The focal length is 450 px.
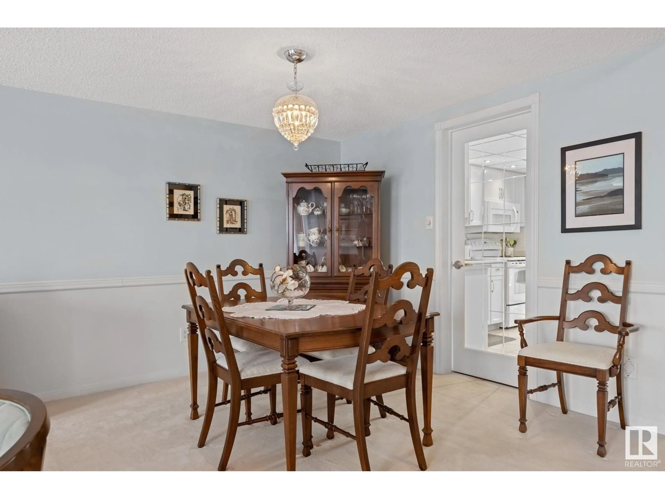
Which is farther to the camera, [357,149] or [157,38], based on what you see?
[357,149]

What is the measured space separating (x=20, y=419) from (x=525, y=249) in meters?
3.19

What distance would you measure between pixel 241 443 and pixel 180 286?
180cm

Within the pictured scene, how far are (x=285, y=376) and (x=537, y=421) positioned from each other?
178cm

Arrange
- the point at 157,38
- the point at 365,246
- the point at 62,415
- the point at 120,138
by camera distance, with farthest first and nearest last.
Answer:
the point at 365,246
the point at 120,138
the point at 62,415
the point at 157,38

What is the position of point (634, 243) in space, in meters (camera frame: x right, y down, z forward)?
(1.78, -0.03, 2.65)

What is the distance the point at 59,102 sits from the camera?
3342 mm

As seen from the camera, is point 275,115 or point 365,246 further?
point 365,246

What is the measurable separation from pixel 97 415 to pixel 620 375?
323cm

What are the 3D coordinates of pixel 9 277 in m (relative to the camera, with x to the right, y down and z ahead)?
(-2.26, 0.20, 3.14)

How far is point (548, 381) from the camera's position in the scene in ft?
10.2

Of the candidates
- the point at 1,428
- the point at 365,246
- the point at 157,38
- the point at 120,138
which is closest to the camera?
the point at 1,428

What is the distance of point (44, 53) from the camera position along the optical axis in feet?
8.53

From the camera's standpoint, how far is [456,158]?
12.6ft

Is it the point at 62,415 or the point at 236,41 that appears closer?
the point at 236,41

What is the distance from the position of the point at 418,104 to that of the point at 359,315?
6.92 feet

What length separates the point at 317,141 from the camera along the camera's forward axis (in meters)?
4.76

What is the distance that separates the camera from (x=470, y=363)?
3777 millimetres

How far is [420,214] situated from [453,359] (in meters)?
1.31

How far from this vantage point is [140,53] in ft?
8.61

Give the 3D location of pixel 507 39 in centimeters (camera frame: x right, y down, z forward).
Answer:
(96, -115, 246)

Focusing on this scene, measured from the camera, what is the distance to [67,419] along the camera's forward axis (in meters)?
2.87

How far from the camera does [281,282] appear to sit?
2.56 m
